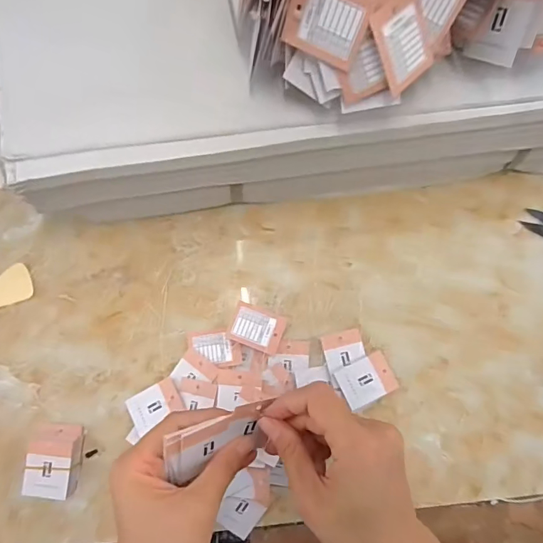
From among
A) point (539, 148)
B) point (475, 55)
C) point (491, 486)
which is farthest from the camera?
point (539, 148)

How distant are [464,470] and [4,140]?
0.477 meters

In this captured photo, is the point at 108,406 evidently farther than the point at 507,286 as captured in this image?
No

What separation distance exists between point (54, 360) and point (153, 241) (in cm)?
14.7

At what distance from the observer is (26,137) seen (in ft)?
1.172

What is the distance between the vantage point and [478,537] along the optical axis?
0.378 meters

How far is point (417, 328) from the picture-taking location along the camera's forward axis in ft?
1.407

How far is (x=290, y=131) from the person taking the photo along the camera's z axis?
36.1 centimetres

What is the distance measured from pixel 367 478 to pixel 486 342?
25.4 centimetres

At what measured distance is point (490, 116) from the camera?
1.234 ft

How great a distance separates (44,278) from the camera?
432 mm

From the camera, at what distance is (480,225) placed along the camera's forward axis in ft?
1.499

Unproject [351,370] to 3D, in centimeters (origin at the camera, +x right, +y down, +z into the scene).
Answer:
(7.4, 9.4, 40.9)

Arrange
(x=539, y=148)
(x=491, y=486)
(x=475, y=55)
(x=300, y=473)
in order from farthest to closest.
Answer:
(x=539, y=148) → (x=491, y=486) → (x=475, y=55) → (x=300, y=473)

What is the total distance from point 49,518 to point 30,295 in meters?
0.209

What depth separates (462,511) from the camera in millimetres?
386

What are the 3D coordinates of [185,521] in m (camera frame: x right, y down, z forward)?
(-0.050, 0.145, 0.241)

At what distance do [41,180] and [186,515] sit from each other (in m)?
0.270

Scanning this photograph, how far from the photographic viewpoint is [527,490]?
1.296 feet

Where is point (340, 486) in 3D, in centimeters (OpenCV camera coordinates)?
(3.7, 11.8, 23.1)

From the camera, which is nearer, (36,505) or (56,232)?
(36,505)

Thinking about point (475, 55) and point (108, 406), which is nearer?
point (475, 55)

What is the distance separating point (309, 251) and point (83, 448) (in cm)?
28.2
